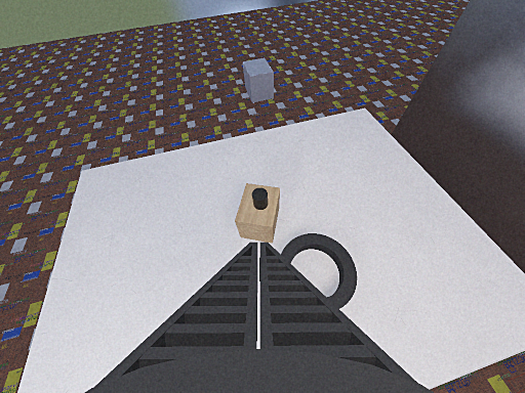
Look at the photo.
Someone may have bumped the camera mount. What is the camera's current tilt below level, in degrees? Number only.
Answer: 56
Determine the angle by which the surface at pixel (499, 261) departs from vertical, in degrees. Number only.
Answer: 90
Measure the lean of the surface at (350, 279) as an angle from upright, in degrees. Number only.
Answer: 90
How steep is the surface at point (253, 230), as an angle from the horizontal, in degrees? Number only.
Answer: 90
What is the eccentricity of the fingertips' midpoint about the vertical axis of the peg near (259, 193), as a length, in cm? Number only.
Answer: 12.8
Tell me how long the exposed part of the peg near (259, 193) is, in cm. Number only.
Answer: 2.7
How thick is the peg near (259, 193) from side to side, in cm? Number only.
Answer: 2.3
